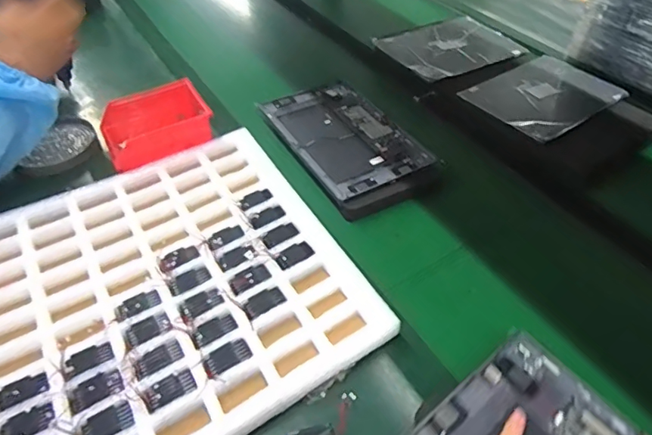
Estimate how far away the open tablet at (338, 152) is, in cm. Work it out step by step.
Edge pixels: (259, 106), (439, 178)
True size ≈ 28.6 cm
Apparent size = sqrt((439 - 259)^2 + (178 - 106)^2) = 194 px
Focal length ≈ 500 px
Distance from the camera = focal length * true size / apparent size = 500 * 28.6 / 194 = 73.7 cm
